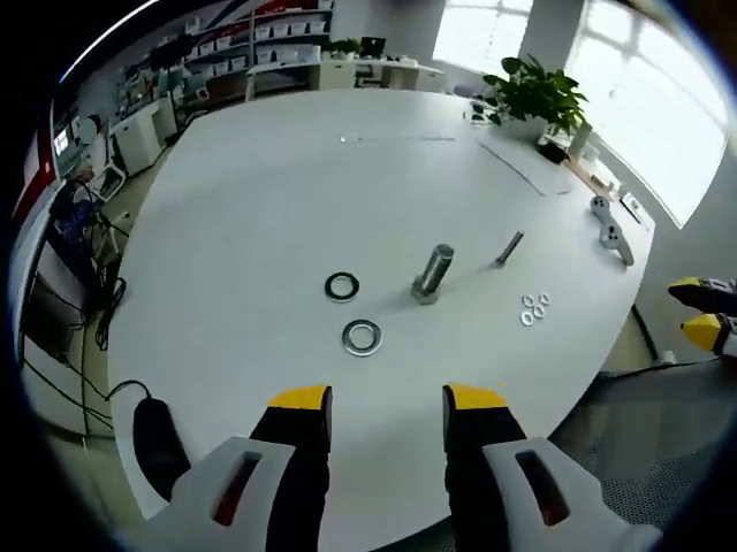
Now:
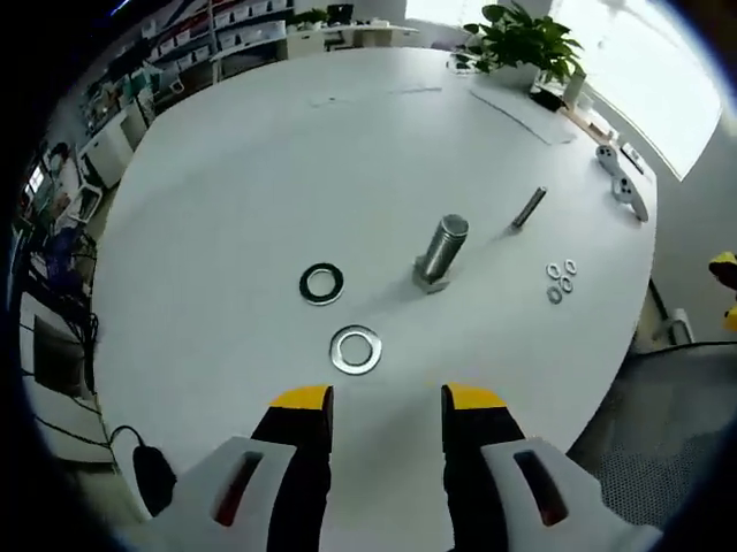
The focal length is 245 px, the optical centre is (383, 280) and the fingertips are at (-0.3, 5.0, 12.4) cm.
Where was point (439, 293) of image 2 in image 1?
[431, 305]
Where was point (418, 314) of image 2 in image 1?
[414, 320]
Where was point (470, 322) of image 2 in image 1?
[453, 330]
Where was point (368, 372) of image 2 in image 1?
[371, 355]
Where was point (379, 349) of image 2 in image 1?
[381, 340]
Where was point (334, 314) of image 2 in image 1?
[349, 310]
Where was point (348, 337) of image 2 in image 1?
[358, 328]
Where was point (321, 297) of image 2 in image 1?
[341, 296]
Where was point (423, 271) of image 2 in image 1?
[420, 286]
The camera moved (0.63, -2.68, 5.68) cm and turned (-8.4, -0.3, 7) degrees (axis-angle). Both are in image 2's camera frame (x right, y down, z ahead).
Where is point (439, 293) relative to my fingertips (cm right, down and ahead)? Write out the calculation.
In image 1: (431, 305)
Lens distortion: small
Without the rotation = (431, 305) rotated by (8.4, 0.3, -7) degrees = (433, 263)
Parallax in y = 263 - 293 = -30 px
Pixels from centre = 263 - 280 = -17 px
Depth = (focal length × move down - pixels from centre × move ahead) / parallax = (245 × (-2.68) - (-17) × 5.68) / (-30) = (-656.6 - (-96.56)) / (-30) = -560.04 / (-30) = 18.7 cm
Right of the camera ≈ 4.4 cm
Down from the camera ≈ 1.1 cm
From the fingertips = (right, down, depth) - fingertips = (4.4, 1.1, 18.7) - (-0.3, 5.0, 12.4) = (4.7, -3.9, 6.3) cm
Is that point where the fingertips would close? no
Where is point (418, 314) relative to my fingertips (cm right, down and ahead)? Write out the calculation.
In image 1: (414, 320)
Lens distortion: small
Without the rotation = (414, 320) rotated by (8.4, 0.3, -7) degrees = (417, 280)
Parallax in y = 280 - 314 = -34 px
Pixels from centre = 280 - 280 = 0 px
Depth = (focal length × move down - pixels from centre × move ahead) / parallax = (245 × (-2.68) - 0 × 5.68) / (-34) = (-656.6 - 0) / (-34) = -656.6 / (-34) = 19.3 cm
Right of the camera = (x - centre x) × depth / focal length = (418 - 383) × 19.3 / 245 = 2.8 cm
Down from the camera = (y - centre y) × depth / focal length = (314 - 280) × 19.3 / 245 = 2.7 cm
From the fingertips = (right, down, depth) - fingertips = (2.8, 2.7, 19.3) - (-0.3, 5.0, 12.4) = (3.1, -2.3, 6.9) cm
Is that point where the fingertips would close? no
